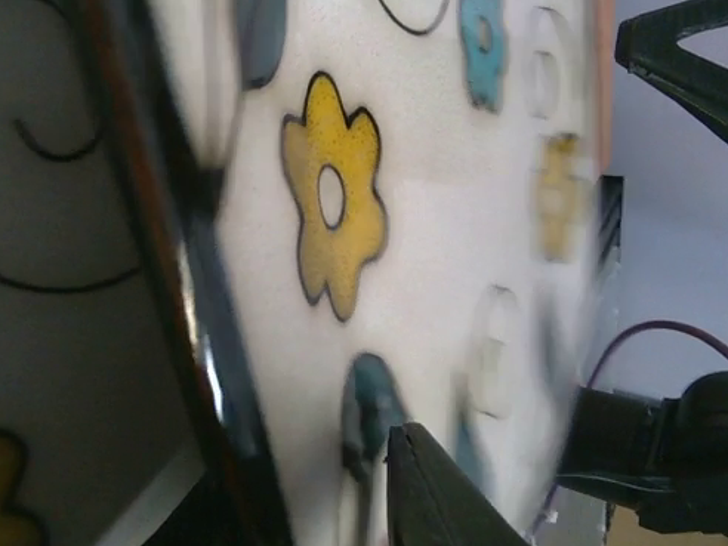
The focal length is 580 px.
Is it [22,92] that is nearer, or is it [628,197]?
[22,92]

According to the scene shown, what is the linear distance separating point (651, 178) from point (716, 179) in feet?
0.176

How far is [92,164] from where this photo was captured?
0.256 feet

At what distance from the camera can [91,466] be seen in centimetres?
8.5

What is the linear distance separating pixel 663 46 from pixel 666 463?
21.7 centimetres

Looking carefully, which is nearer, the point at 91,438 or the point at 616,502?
the point at 91,438

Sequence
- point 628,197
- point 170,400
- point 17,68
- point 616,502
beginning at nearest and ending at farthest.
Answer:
point 17,68 → point 170,400 → point 616,502 → point 628,197

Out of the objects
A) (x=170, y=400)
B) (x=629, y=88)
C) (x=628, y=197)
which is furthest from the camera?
(x=628, y=197)

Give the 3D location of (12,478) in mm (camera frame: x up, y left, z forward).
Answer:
(-27, 47, 75)

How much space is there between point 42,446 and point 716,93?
0.221m

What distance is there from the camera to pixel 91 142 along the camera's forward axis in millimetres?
77

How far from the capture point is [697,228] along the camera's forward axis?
579mm

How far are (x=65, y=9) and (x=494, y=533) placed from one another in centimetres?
8.0

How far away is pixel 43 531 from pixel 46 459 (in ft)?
0.034

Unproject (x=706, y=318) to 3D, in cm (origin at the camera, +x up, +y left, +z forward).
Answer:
(-4.7, -35.3, 62.0)

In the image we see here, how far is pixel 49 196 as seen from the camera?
2.89 inches

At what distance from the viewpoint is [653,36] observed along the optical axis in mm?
200

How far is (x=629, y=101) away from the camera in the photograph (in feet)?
1.785

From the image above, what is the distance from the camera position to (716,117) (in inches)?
8.37

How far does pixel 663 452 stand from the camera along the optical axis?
317 millimetres

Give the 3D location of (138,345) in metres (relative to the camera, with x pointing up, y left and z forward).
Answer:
(-0.011, 0.036, 0.090)
